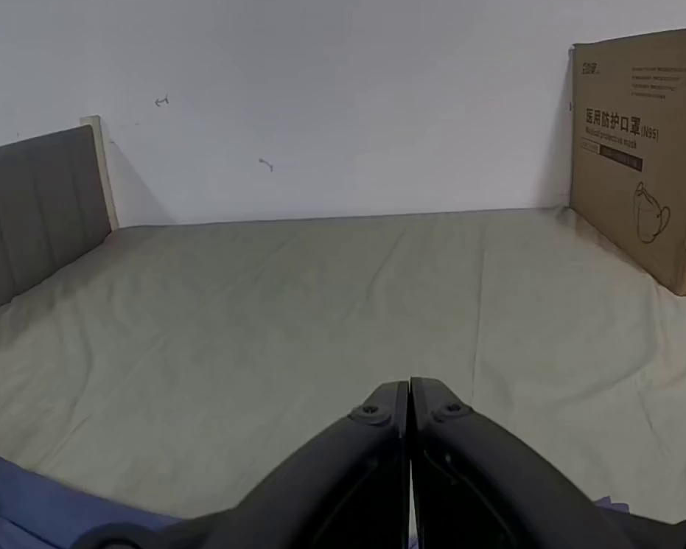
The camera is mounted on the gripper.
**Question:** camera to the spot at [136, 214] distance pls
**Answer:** I'd estimate 1358 millimeters.

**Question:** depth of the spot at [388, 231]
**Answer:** It's roughly 1092 millimeters from the lens.

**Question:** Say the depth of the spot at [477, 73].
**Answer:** I'd say 1036 millimeters.

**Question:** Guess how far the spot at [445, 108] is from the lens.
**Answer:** The depth is 1094 millimeters.

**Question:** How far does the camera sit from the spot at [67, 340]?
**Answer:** It's roughly 692 millimeters from the lens.

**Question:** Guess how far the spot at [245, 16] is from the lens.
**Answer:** Around 1046 millimeters.

